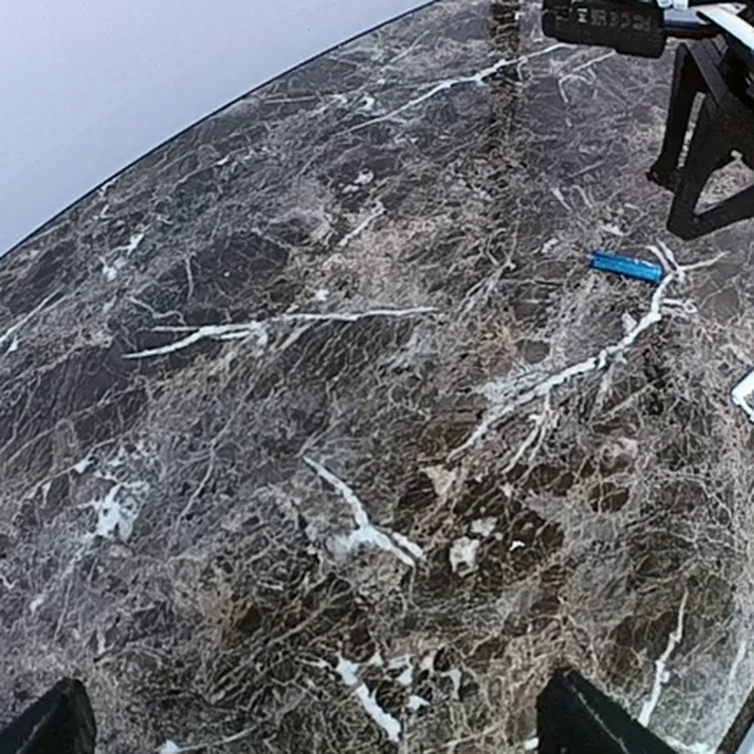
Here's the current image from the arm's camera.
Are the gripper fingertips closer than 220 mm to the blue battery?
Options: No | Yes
No
